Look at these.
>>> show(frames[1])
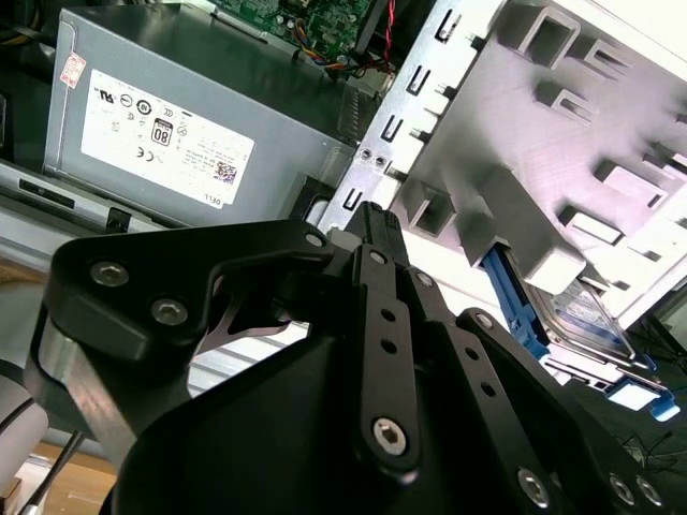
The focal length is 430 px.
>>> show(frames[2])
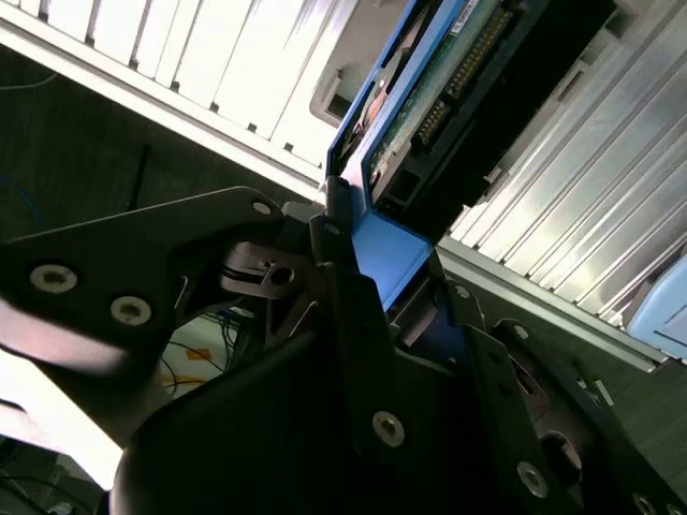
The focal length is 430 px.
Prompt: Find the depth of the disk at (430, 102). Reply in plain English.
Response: The range from the camera to the disk at (430, 102) is 12.2cm.

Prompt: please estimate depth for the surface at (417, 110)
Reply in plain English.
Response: The camera's distance to the surface at (417, 110) comes out to 13.3cm.

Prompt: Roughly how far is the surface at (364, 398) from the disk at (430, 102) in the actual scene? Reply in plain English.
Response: distance from the surface at (364, 398) to the disk at (430, 102) is roughly 8.8cm

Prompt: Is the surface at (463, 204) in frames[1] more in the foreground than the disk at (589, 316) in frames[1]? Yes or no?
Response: no

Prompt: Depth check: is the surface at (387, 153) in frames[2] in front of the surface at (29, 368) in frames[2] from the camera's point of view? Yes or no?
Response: no

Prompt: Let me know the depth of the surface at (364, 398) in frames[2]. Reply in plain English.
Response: The image puts the surface at (364, 398) in frames[2] at a depth of 7.0cm.

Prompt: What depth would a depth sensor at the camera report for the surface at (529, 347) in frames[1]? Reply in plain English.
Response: The depth of the surface at (529, 347) in frames[1] is 26.9cm.

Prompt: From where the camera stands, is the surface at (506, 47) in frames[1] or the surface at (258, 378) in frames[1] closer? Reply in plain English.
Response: Comparing the surface at (506, 47) in frames[1] with the surface at (258, 378) in frames[1], the nearer to the camera is the surface at (258, 378) in frames[1].

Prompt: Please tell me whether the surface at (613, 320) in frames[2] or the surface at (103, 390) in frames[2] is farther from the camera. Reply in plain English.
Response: Between the surface at (613, 320) in frames[2] and the surface at (103, 390) in frames[2], the more distant from the lens is the surface at (613, 320) in frames[2].

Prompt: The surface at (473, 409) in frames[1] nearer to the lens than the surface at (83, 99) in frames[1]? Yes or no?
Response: yes

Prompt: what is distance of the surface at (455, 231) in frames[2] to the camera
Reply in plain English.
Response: Seen from the camera, the surface at (455, 231) in frames[2] lies at a depth of 44.0cm.

